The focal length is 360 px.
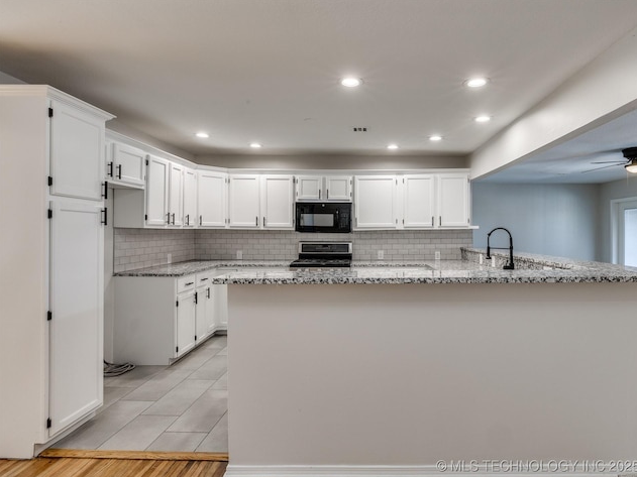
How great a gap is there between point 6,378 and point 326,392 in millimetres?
1928

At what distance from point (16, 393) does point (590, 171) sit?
7.05m

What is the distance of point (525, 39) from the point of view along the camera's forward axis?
2077 millimetres

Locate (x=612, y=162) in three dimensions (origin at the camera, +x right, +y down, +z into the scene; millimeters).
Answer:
(3873, -999, 4712)

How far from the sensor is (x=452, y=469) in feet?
6.60

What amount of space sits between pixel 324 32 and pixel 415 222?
3455 mm

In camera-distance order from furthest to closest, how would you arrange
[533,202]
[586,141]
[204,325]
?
[533,202]
[204,325]
[586,141]

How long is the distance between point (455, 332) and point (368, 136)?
2.82 meters

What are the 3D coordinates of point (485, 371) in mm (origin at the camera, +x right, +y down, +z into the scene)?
(951, 761, 2046)

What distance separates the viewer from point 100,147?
256 cm

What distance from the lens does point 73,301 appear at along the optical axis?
2357 millimetres

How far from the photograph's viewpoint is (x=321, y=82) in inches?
107

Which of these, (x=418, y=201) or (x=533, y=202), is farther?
(x=533, y=202)

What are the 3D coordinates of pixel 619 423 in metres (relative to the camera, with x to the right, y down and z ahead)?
(1.70, 1.04, 2.02)

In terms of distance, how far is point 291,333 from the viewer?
2056 millimetres

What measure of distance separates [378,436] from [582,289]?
4.68 ft

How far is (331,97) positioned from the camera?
9.91 feet

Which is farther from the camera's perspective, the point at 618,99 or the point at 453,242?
the point at 453,242

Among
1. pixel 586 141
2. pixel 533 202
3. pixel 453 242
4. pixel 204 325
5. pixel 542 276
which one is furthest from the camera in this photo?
pixel 533 202

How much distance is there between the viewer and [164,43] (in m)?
2.17

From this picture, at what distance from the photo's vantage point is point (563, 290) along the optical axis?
203 cm

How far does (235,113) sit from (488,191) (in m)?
5.04
